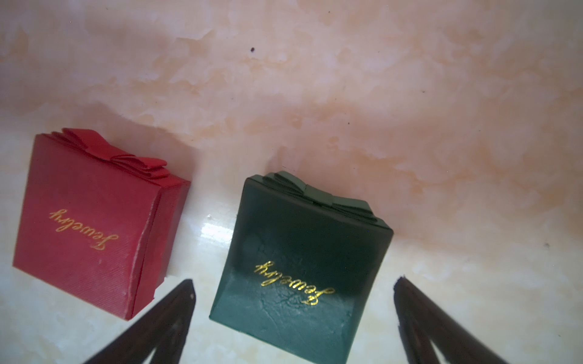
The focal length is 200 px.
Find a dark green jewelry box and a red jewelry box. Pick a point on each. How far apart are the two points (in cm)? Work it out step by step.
Dark green jewelry box: pixel (310, 241), depth ≈ 10.9 cm
Red jewelry box: pixel (104, 203), depth ≈ 11.9 cm
Offset in the image plane ≈ 12.1 cm
Depth offset = 11.9 − 10.9 = 1.0 cm
Total distance = √(offset in the image plane² + depth offset²) = √(12.1² + 1.0²) = 12.1 cm
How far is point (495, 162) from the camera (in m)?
0.13
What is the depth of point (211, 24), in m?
0.14
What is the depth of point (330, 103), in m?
0.14
